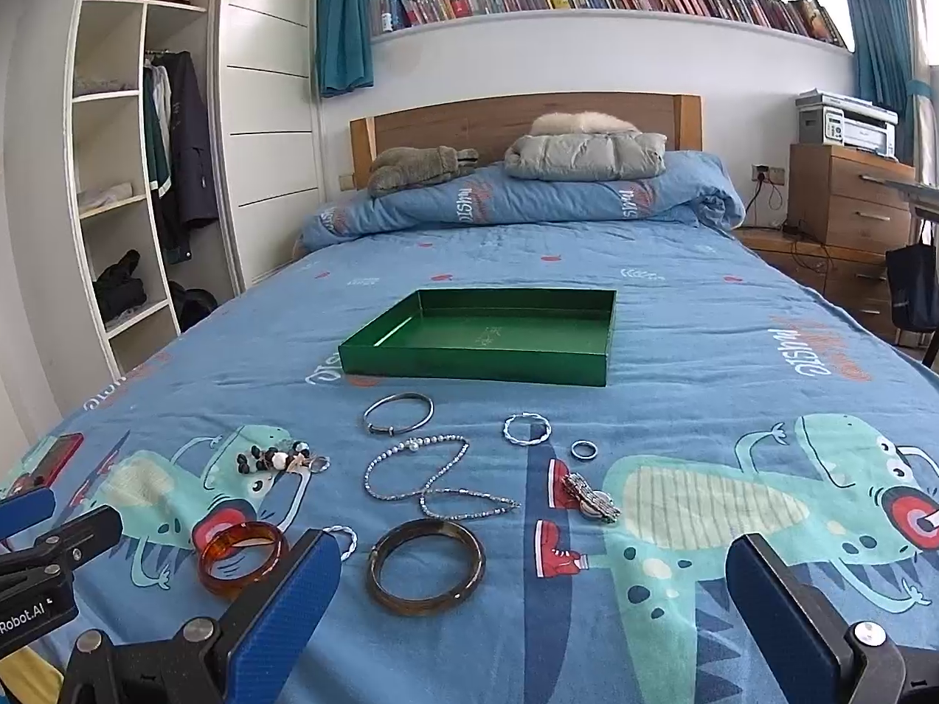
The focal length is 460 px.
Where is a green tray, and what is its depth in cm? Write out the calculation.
Pixel: (541, 335)
Opposite edges: (365, 326), (610, 338)
Apparent span = √((610 − 365)² + (338 − 326)²) = 245 px
Real span ≈ 31.1 cm
Depth = focal length × real span ÷ apparent span = 460 × 31.1 ÷ 245 = 58.4 cm
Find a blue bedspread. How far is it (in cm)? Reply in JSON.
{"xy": [598, 702], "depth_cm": 18.9}
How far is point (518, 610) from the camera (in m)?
0.241
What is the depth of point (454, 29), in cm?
152.7
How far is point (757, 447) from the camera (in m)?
0.344
